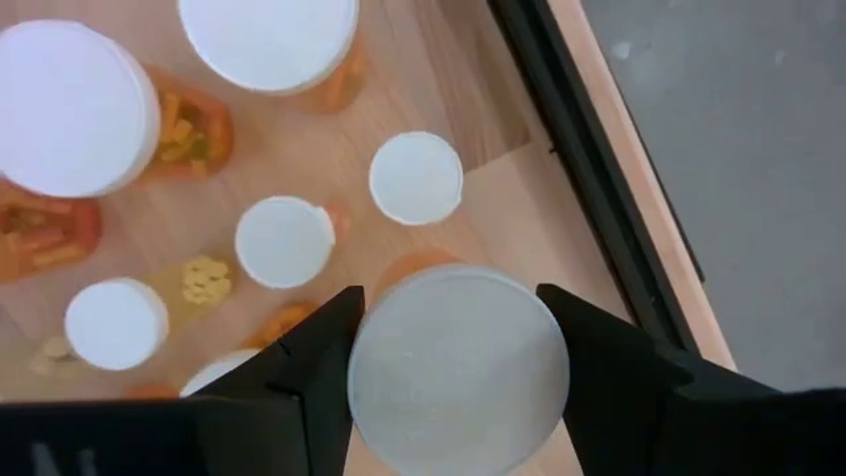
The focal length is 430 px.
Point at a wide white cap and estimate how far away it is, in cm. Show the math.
Position in the image: (415, 167)
Endpoints: (415, 132), (415, 225)
Apparent size = 225 - 132 = 93 px
True size: about 2.6 cm
Distance = focal length * true size / apparent size = 430 * 2.6 / 93 = 12.0 cm
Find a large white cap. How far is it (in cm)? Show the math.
Position in the image: (459, 376)
Endpoints: (349, 369), (567, 369)
Apparent size = 567 - 349 = 218 px
True size: about 4.2 cm
Distance = focal length * true size / apparent size = 430 * 4.2 / 218 = 8.3 cm
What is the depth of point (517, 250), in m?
0.23
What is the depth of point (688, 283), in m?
0.23
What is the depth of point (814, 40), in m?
1.05
